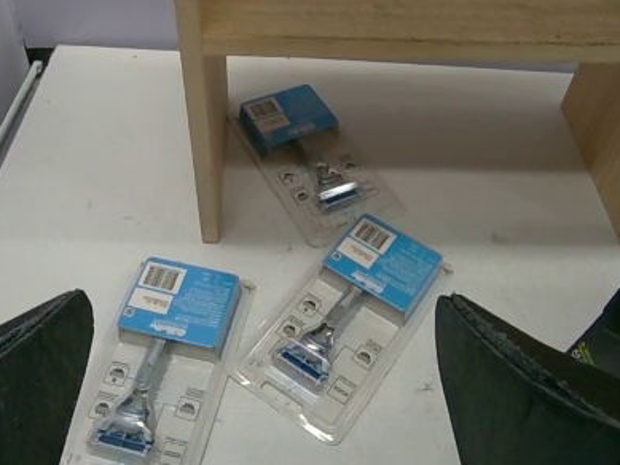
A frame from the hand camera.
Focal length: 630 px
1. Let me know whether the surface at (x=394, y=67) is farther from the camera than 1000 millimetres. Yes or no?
No
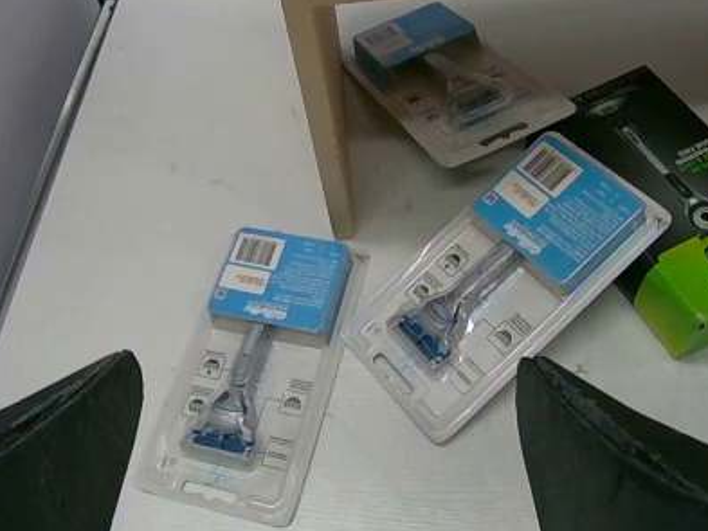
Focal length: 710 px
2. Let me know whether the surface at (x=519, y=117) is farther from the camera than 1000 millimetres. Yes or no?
No
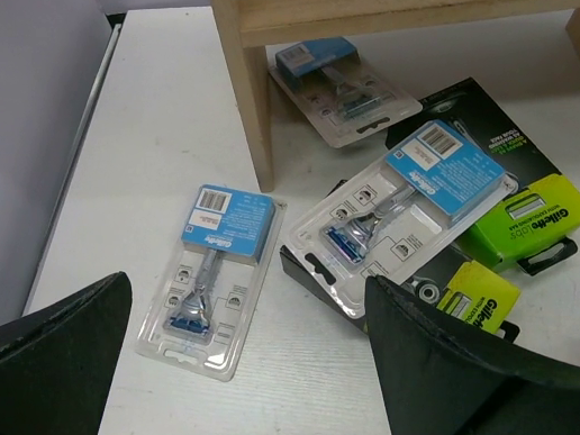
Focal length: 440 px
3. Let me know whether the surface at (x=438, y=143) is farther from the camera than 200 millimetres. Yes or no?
Yes
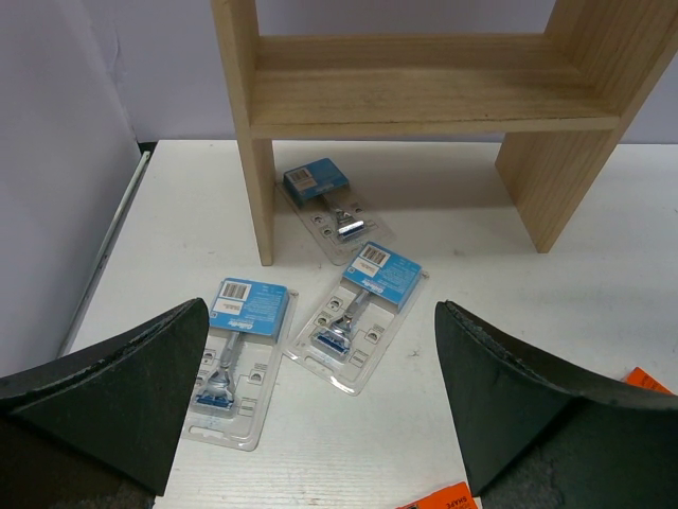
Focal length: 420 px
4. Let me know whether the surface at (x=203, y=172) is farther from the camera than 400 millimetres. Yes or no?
Yes
